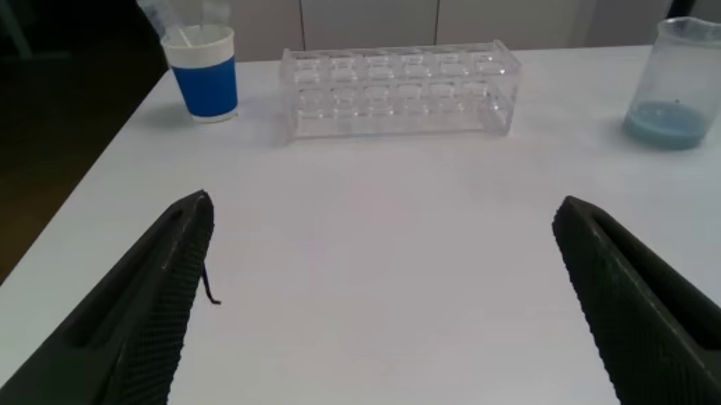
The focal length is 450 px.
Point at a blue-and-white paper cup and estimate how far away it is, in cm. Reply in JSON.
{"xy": [203, 61], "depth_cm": 47.1}
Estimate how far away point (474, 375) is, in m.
0.268
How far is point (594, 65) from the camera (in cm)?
60.3
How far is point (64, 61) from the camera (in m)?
2.828
